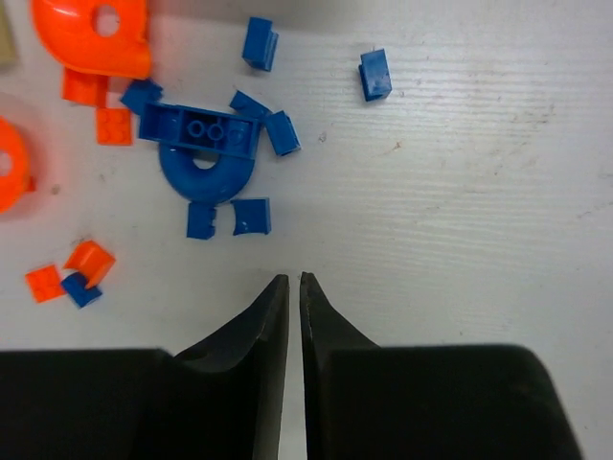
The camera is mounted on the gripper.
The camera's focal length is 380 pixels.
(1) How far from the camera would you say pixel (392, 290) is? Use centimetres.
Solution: Roughly 17.7 cm from the viewpoint.
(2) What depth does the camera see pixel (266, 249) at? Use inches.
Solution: It's about 7.0 in away.
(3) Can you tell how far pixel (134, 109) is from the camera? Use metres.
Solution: Its depth is about 0.166 m.
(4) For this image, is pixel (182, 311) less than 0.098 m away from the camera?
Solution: no
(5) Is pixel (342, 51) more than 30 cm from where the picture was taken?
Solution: no
